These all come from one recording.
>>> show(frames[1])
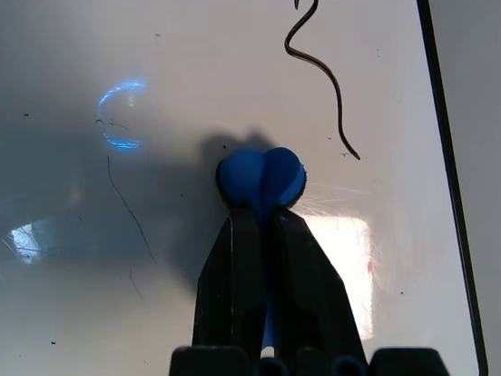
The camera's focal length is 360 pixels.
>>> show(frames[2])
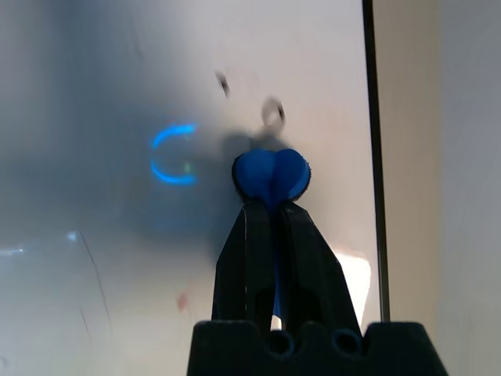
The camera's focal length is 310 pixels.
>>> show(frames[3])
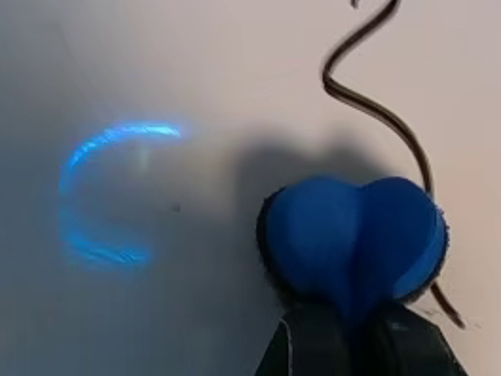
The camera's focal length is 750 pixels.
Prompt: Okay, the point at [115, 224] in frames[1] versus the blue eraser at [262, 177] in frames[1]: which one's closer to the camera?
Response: blue eraser at [262, 177] in frames[1]

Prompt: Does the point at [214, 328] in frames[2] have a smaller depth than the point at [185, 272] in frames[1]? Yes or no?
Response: Yes.

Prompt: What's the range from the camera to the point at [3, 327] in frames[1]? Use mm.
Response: 151

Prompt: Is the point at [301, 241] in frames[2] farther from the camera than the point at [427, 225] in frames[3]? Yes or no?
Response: No.

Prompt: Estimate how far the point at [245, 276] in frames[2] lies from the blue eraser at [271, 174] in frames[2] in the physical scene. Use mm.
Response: 52

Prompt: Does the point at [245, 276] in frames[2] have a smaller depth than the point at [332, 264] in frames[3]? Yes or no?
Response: Yes.

